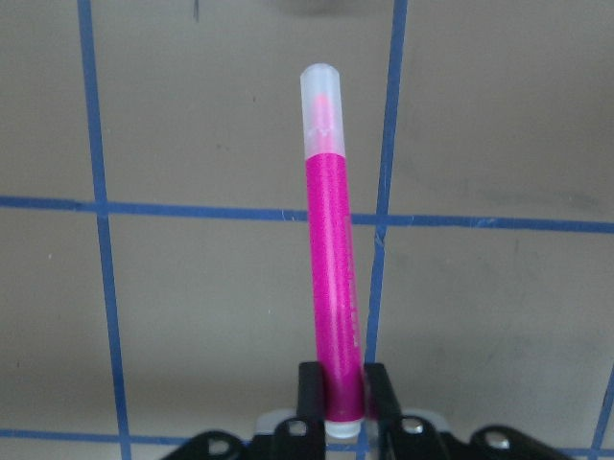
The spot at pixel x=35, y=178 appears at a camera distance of 375 mm.
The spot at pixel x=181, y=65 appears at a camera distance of 350 mm.
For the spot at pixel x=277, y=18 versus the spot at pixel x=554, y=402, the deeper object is the spot at pixel x=554, y=402.
